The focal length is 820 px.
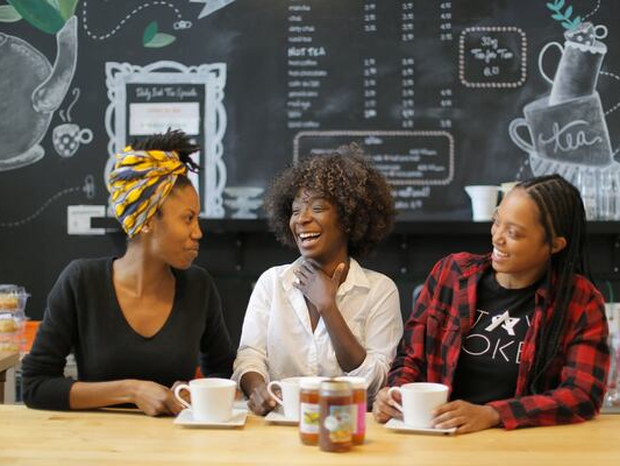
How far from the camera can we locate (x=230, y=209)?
4.08 m

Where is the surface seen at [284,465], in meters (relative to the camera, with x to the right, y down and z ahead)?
(-0.04, 0.39, 1.39)

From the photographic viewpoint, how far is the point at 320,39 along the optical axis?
13.3ft

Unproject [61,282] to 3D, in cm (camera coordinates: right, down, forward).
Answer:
(-61, 12, 201)

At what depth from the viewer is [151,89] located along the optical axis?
411 centimetres

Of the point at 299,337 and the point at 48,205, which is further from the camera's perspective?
the point at 48,205

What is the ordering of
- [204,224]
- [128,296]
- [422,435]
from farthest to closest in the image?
[204,224] → [128,296] → [422,435]

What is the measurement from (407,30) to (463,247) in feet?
3.60

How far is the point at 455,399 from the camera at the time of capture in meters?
1.97

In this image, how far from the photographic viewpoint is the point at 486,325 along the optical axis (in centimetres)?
194

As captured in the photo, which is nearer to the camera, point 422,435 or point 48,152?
point 422,435

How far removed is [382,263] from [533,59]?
124 centimetres

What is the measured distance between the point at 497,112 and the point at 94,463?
3.06m

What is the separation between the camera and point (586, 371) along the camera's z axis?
175 cm

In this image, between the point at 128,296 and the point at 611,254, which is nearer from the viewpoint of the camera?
the point at 128,296

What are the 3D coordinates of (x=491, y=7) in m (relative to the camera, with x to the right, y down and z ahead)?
(0.88, -1.10, 3.99)

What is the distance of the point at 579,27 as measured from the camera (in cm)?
399

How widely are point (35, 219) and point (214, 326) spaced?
2312mm

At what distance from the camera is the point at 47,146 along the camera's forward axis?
4.15m

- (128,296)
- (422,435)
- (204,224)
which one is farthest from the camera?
(204,224)

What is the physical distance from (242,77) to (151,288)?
2.21m

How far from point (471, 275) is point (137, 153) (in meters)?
0.86

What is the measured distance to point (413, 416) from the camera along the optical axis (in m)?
1.59
